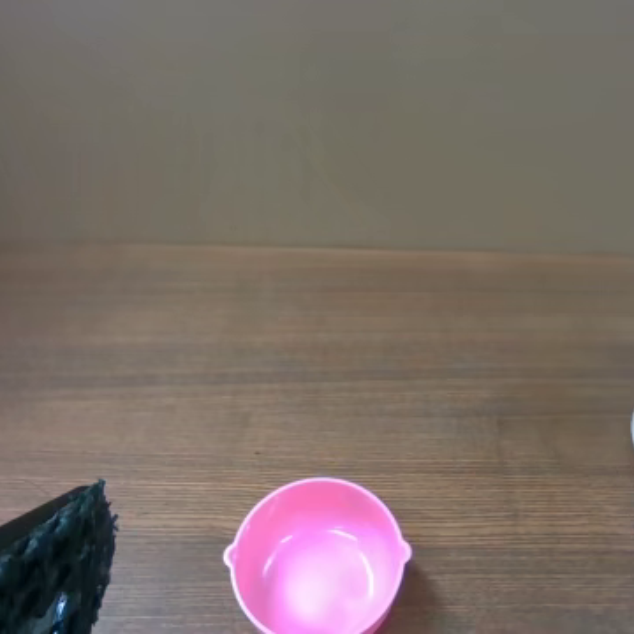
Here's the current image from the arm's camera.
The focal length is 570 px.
Prompt: Please say if the pink scoop located at (317,553) is on the left or right of the tool. Answer in a sentence.
Response: To reach the pink scoop located at (317,553), the hand has to go left.

Prompt: How far is the pink scoop located at (317,553) in front of your fingers, counting only the gripper's forward direction? Answer in a sentence.
Response: The fingertips would draw even with the pink scoop located at (317,553) after a forward move of 5.0 inches.

